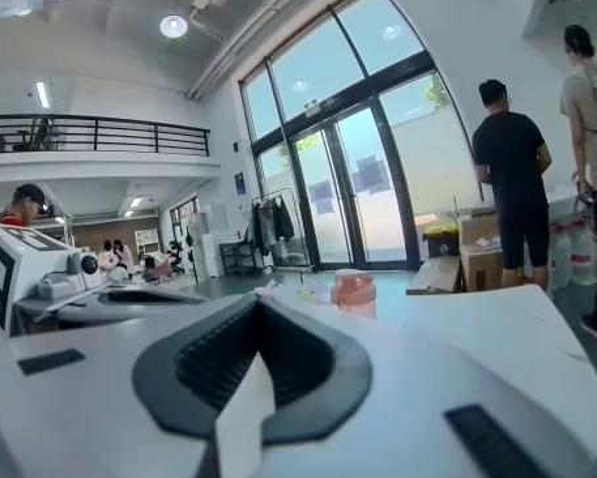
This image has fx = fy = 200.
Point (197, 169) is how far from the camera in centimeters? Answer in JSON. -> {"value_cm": 367}
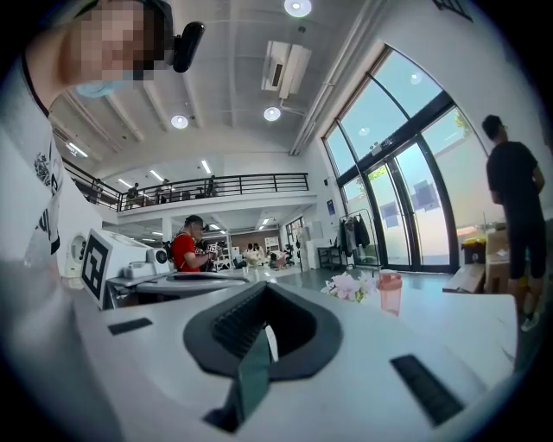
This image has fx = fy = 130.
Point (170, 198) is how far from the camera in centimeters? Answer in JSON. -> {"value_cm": 376}
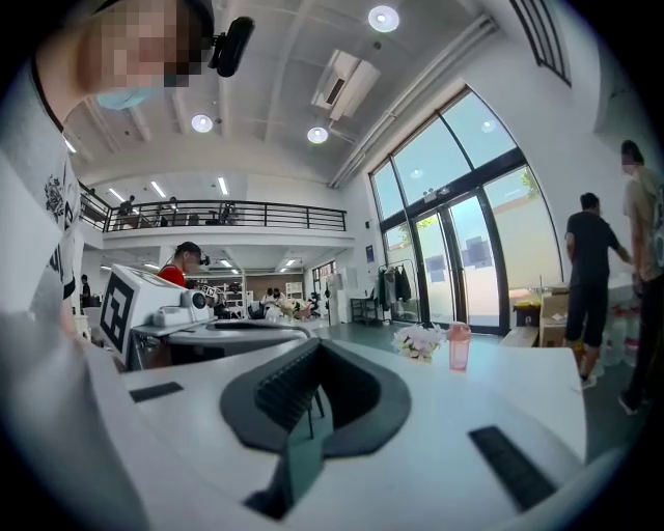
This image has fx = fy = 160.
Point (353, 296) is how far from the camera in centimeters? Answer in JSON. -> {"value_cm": 447}
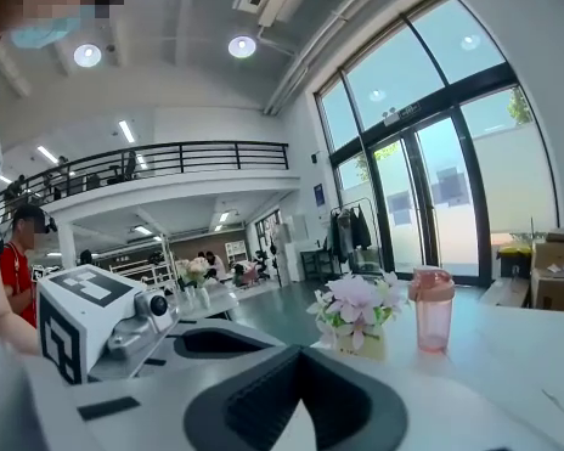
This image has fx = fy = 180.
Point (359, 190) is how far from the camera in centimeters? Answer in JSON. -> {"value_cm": 324}
